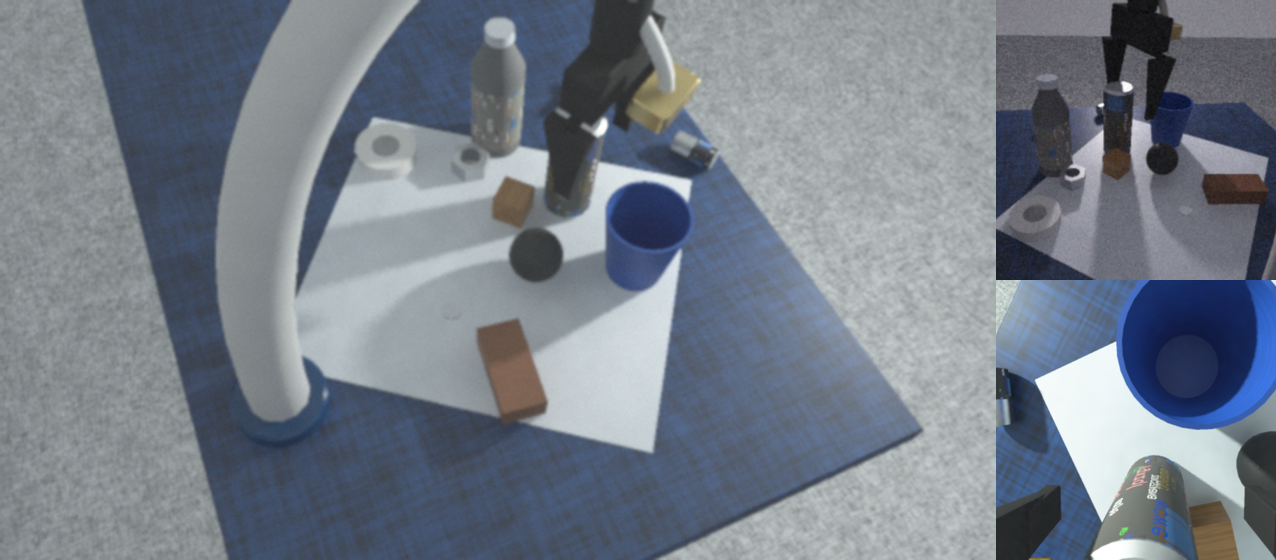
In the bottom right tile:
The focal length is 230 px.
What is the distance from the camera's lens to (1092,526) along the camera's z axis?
0.230 metres

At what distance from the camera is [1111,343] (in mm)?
209

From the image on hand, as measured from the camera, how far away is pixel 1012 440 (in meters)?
0.232

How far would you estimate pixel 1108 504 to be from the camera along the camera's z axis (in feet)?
0.738

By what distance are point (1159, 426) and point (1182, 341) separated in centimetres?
7.8

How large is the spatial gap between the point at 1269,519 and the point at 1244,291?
0.114 metres

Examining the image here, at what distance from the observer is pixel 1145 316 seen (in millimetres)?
135

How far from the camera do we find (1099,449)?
220mm

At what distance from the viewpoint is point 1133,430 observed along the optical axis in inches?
8.44

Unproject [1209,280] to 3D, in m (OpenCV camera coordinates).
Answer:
(0.041, -0.077, 0.123)

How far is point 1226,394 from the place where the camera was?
0.152 meters

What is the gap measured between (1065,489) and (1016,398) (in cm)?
9.9

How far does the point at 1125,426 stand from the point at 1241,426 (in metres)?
0.106

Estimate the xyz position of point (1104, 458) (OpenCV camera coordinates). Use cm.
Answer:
(-2.9, 3.7, 22.1)

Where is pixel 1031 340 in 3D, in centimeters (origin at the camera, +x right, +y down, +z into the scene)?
(-9.6, -7.3, 21.9)

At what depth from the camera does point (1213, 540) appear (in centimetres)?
17.9
